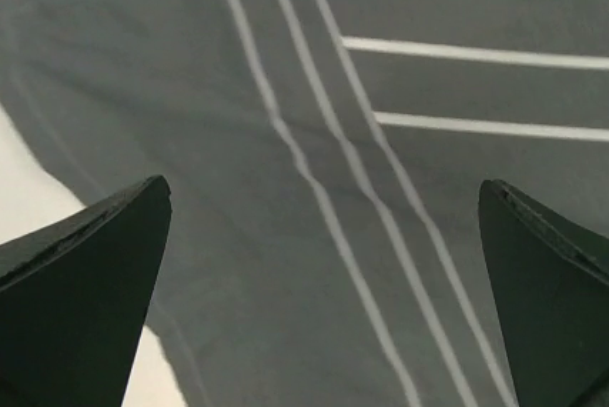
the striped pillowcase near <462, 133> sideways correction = right by 8.1 cm
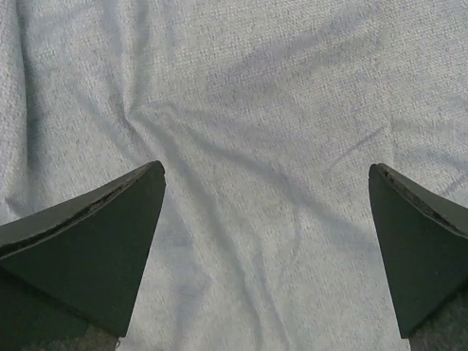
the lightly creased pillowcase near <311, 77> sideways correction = right by 2.9 cm
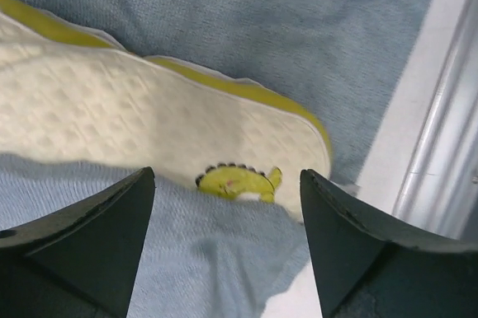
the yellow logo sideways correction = right by 0.3 cm
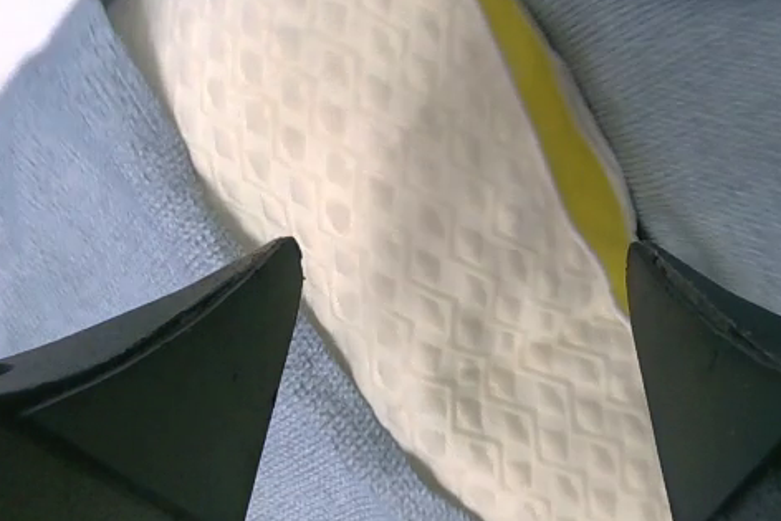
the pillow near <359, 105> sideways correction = left by 3.5 cm
